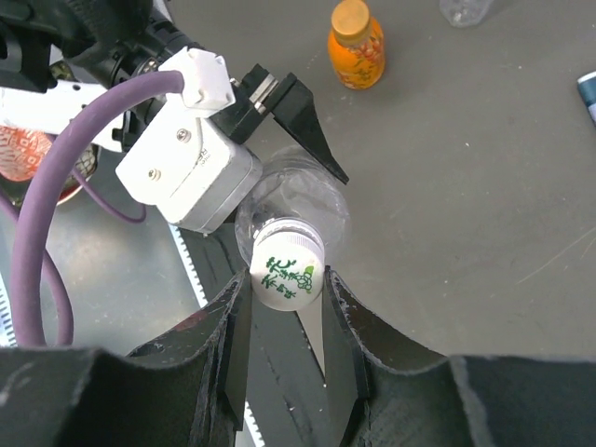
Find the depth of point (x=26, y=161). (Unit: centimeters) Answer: 54.1 centimetres
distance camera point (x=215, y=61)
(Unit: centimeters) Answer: 12.5 centimetres
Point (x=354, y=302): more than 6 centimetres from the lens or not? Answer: yes
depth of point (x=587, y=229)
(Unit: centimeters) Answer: 40.6 centimetres
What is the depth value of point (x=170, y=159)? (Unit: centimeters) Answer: 14.0 centimetres
